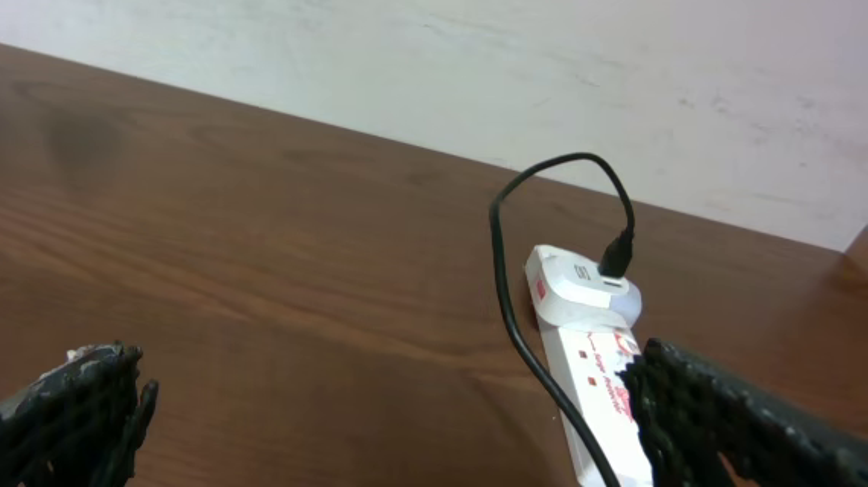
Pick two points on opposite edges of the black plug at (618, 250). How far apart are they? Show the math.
Real size ≈ 3.3 cm
Edge pixels: (609, 276), (626, 232)
Size in the image = √((626 - 609)² + (276 - 232)²) = 47 px
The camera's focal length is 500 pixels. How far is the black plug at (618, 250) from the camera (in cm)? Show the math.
Distance from the camera = focal length × real size / size in the image = 500 × 3.3 / 47 = 35.1 cm
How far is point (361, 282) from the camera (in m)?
0.37
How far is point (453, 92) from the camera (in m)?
0.59
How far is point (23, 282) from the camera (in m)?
0.30
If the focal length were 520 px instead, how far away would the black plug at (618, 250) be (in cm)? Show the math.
Distance from the camera = focal length × real size / size in the image = 520 × 3.3 / 47 = 36.5 cm
